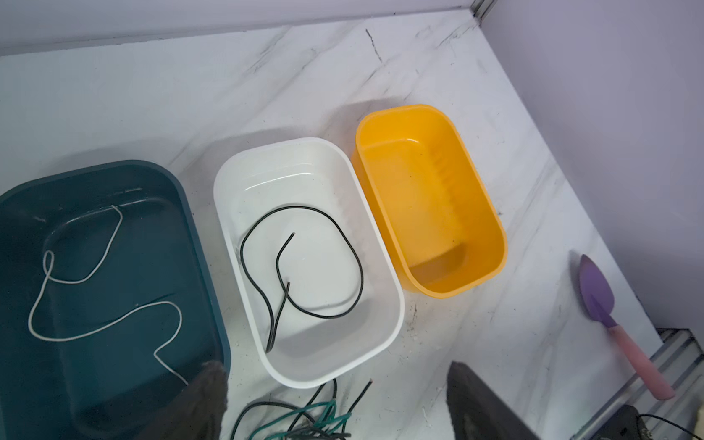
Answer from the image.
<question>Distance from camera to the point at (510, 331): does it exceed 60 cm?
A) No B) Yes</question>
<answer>A</answer>
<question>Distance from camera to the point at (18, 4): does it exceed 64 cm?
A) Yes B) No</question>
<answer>B</answer>
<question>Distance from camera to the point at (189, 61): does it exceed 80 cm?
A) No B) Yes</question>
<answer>A</answer>
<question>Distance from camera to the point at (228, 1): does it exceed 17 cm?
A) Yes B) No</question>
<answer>A</answer>
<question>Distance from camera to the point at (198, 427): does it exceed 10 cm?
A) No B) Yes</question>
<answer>A</answer>
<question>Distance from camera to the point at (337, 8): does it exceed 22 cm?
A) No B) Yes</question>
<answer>B</answer>
